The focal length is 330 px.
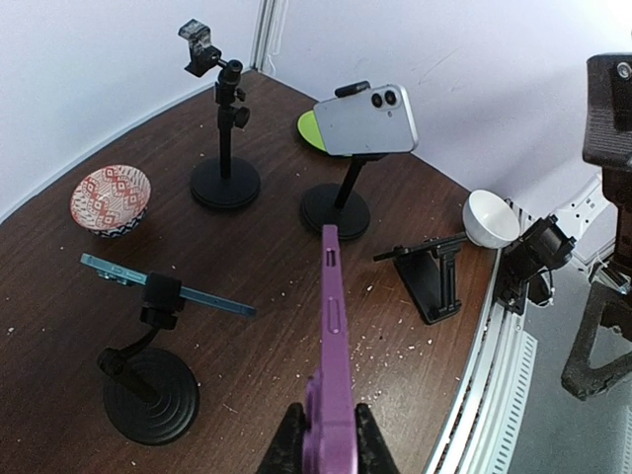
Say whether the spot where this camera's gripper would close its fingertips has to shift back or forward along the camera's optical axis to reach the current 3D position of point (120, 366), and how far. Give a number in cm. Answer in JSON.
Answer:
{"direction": "forward", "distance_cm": 10.9}

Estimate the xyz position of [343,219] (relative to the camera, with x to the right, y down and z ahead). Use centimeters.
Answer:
(2.8, -4.3, 51.1)

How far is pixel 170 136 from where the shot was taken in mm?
545

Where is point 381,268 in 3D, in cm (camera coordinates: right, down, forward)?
(8.6, 3.1, 49.8)

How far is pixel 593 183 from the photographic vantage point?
381mm

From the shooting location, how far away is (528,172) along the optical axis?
64.3 cm

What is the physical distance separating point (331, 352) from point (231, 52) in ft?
2.680

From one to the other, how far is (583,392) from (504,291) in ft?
1.552

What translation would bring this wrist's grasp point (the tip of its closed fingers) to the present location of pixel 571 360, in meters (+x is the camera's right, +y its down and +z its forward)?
(0.107, -0.003, 0.019)

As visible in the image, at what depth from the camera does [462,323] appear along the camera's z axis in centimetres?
47.7

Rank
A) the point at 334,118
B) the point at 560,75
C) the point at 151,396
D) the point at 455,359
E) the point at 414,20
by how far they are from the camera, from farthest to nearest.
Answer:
the point at 414,20 > the point at 560,75 > the point at 455,359 > the point at 334,118 > the point at 151,396

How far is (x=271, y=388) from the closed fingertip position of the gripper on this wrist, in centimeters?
29.3

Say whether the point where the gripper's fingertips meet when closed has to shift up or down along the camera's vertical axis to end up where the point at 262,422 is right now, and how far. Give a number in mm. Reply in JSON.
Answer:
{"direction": "down", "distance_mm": 142}

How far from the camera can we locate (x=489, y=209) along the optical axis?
0.586m

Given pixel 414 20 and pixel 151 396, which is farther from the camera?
pixel 414 20

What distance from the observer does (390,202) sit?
23.10 inches

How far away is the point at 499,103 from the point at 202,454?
77.7 cm

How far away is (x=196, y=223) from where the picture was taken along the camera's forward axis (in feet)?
1.500

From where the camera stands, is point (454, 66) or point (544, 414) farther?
point (454, 66)

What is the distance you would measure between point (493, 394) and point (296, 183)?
0.461 meters

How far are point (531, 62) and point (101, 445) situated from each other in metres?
0.897

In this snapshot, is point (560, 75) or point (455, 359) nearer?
point (455, 359)

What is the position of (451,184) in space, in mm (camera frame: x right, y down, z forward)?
(275, -137, 675)

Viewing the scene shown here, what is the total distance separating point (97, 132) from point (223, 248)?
1.159ft

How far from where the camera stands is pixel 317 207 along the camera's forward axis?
20.15 inches

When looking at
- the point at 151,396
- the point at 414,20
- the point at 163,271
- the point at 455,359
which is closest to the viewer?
the point at 151,396

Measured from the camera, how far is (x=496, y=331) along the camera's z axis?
48.3 cm
